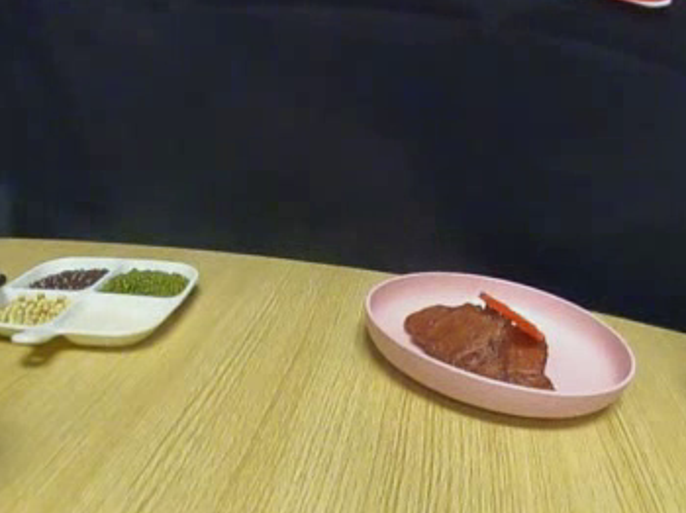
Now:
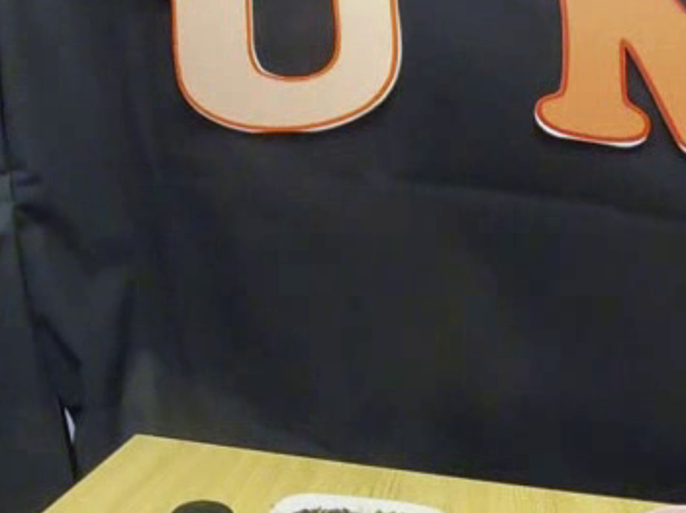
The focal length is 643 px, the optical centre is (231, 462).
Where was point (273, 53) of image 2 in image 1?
out of view
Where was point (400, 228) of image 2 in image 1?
[201, 45]
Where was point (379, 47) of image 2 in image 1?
out of view
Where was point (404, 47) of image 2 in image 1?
out of view
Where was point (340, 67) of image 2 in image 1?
out of view
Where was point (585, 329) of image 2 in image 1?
[380, 124]
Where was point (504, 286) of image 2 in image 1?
[298, 88]
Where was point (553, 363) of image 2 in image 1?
[351, 157]
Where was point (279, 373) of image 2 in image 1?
[105, 189]
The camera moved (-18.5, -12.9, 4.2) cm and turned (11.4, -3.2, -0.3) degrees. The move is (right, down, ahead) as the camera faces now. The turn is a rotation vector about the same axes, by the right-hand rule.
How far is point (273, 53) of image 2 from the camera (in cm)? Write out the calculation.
Same point in image 1: out of view, so can't triangulate
Depth by eye ≈ 61.3 cm
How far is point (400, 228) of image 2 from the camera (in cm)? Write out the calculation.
Same point in image 1: (201, 45)
Lens distortion: too large to triangulate
Depth by eye ≈ 66.0 cm
